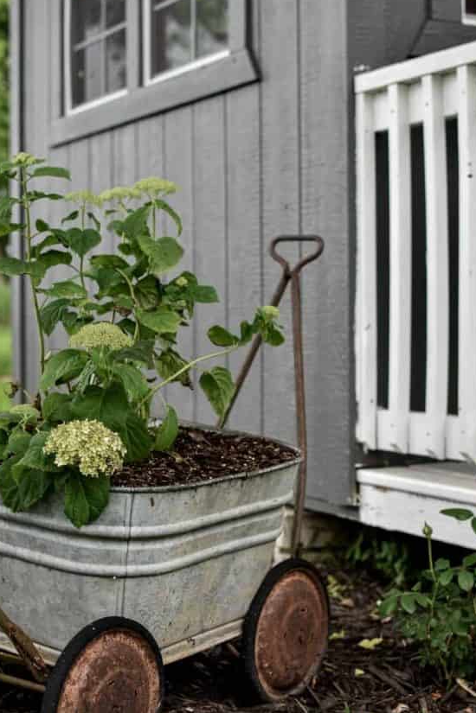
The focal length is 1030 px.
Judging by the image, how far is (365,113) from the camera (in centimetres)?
310

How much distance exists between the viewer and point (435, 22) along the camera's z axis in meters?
3.26

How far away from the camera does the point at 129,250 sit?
2.29 metres

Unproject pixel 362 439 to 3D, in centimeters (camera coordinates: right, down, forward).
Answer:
(37, 25, 310)

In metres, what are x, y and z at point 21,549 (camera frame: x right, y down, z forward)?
(-0.42, 0.38, 2.00)

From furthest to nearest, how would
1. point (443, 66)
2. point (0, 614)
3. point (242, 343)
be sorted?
point (443, 66)
point (242, 343)
point (0, 614)

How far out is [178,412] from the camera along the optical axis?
13.6 ft

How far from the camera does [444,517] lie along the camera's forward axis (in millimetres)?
2863

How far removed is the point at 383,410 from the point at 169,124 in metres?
1.66

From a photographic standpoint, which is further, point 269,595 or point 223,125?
point 223,125

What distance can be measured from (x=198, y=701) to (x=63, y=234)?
1085 millimetres

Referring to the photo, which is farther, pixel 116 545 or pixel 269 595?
pixel 269 595

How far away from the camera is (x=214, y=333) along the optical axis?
2.27 metres

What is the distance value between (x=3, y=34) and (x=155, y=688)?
19.6m

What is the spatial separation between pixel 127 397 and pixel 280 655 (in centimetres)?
72

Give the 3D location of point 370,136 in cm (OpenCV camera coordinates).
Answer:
(40, -66, 310)

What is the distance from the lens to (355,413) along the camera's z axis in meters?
3.13

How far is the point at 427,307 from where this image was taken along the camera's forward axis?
3139 millimetres

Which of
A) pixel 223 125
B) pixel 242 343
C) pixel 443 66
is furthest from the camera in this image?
pixel 223 125

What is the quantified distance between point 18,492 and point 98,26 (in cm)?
352

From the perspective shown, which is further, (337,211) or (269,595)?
(337,211)

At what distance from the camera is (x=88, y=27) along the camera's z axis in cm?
499

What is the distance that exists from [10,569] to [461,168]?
162 centimetres
